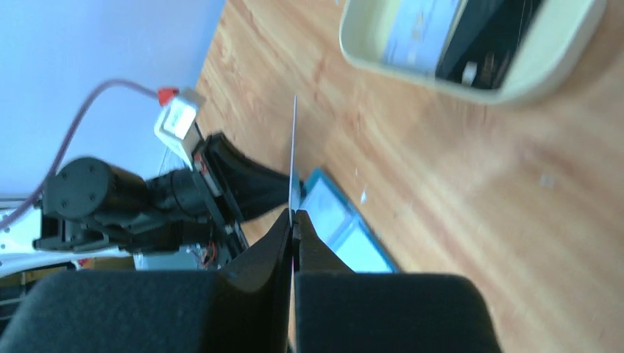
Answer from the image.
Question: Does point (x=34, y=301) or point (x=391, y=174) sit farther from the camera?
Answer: It would be point (x=391, y=174).

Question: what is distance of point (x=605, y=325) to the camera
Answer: Its depth is about 19.3 cm.

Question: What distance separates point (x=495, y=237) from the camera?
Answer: It's 23.9 cm away.

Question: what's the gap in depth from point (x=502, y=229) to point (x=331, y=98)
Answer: Approximately 13.8 cm.

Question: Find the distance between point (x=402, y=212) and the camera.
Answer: 30.0 cm from the camera.

